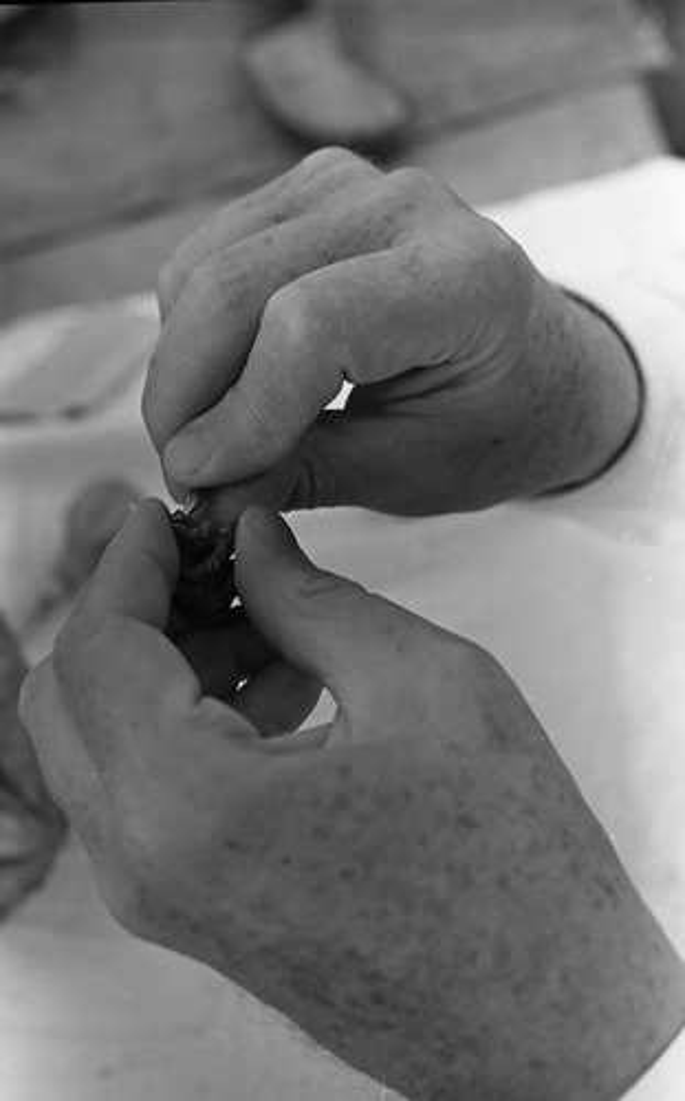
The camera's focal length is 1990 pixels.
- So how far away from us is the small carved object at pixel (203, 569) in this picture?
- Around 387 mm
